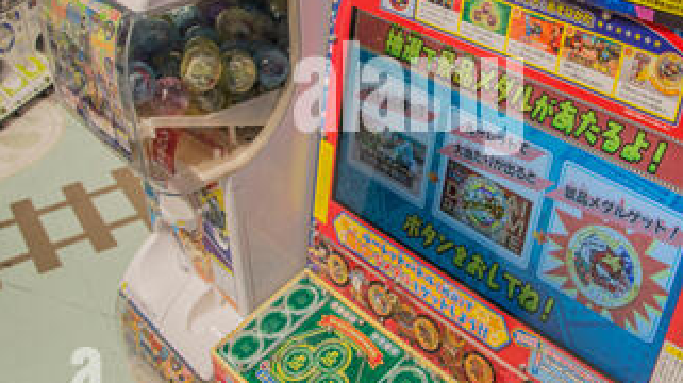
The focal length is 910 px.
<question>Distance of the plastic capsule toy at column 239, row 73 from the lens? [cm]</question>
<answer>approx. 117.1 cm</answer>
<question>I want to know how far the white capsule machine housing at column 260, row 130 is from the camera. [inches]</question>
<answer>approx. 48.9 in</answer>
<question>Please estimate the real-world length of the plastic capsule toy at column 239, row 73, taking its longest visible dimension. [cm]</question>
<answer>approx. 7.1 cm</answer>
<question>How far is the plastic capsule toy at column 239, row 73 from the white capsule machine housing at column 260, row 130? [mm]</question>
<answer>approx. 104 mm</answer>
